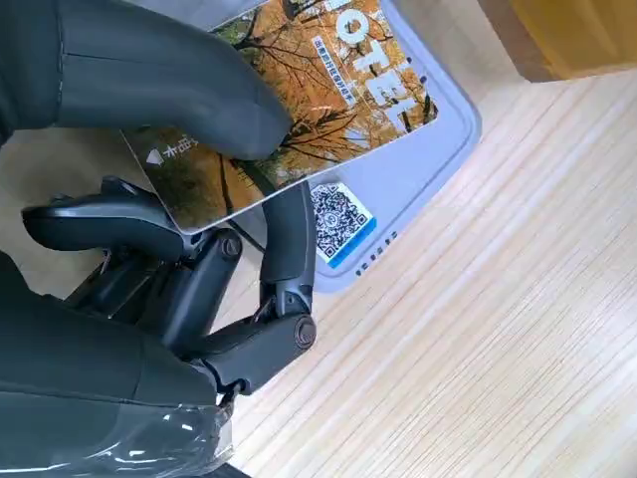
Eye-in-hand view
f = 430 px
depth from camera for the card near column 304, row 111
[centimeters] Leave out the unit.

12.1

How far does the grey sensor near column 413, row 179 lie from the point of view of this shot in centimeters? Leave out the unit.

15.8

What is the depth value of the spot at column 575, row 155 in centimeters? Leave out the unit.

20.1

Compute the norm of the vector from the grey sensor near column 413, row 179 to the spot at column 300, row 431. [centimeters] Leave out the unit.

12.6

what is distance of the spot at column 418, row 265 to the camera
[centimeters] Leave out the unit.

19.5

